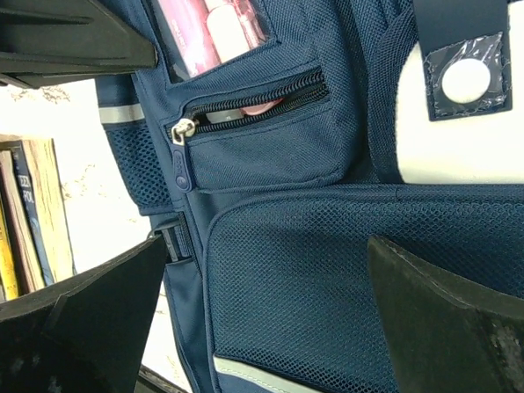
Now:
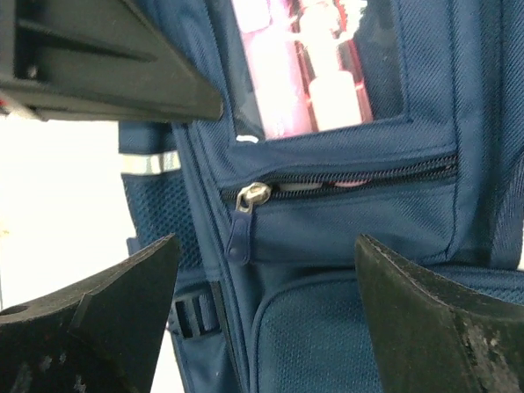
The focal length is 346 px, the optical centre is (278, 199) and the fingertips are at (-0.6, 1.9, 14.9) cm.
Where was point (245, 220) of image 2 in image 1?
[180, 151]
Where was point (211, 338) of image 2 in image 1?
[188, 264]
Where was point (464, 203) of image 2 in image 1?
[340, 119]
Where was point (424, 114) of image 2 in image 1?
[287, 34]
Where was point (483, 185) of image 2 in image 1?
[355, 99]
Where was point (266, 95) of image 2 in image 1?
[181, 37]
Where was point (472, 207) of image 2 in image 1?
[349, 122]
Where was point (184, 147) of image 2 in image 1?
[141, 96]
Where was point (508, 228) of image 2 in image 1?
[379, 138]
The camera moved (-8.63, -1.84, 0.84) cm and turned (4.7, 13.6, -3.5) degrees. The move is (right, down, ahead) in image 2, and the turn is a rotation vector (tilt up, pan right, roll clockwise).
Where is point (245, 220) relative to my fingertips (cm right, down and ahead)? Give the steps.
Match in image 1: (180, 151)
Lens distortion: small
Corrected for the turn = (180, 151) rotated by (-4.7, -13.6, 3.5) degrees = (87, 167)
Disparity in x = 87 − 245 = -158 px
Pixels from centre = 87 − 278 = -191 px
Depth = (focal length × move right − pixels from centre × move ahead) / disparity = (346 × (-8.63) − (-191) × 0.84) / (-158) = (-2985.98 − (-160.44)) / (-158) = -2825.54 / (-158) = 17.9 cm
Right of the camera = (x − centre x) × depth / focal length = (245 − 278) × 17.9 / 346 = -1.7 cm
Down from the camera = (y − centre y) × depth / focal length = (220 − 199) × 17.9 / 346 = 1.1 cm
Offset = (right, down, depth) − fingertips = (-1.7, 1.1, 17.9) − (-0.6, 1.9, 14.9) = (-1.1, -0.8, 3.0) cm
Between the fingers? no
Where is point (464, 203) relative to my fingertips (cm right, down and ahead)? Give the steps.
Match in image 1: (340, 119)
Lens distortion: small
Corrected for the turn = (340, 119) rotated by (-4.7, -13.6, 3.5) degrees = (261, 151)
Disparity in x = 261 − 464 = -203 px
Pixels from centre = 261 − 278 = -17 px
Depth = (focal length × move right − pixels from centre × move ahead) / disparity = (346 × (-8.63) − (-17) × 0.84) / (-203) = (-2985.98 − (-14.28)) / (-203) = -2971.7 / (-203) = 14.6 cm
Right of the camera = (x − centre x) × depth / focal length = (464 − 278) × 14.6 / 346 = 7.8 cm
Down from the camera = (y − centre y) × depth / focal length = (203 − 199) × 14.6 / 346 = 0.2 cm
Offset = (right, down, depth) − fingertips = (7.8, 0.2, 14.6) − (-0.6, 1.9, 14.9) = (8.4, -1.7, -0.3) cm
Between the fingers? no
